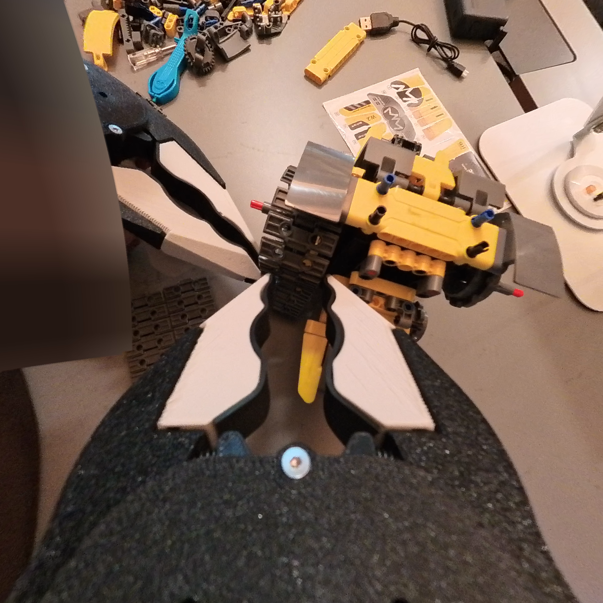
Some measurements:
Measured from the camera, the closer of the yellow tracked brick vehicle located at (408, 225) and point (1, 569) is the yellow tracked brick vehicle located at (408, 225).
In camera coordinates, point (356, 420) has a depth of 69 millimeters.
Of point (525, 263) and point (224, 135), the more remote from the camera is point (224, 135).
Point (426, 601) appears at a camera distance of 37 millimeters.
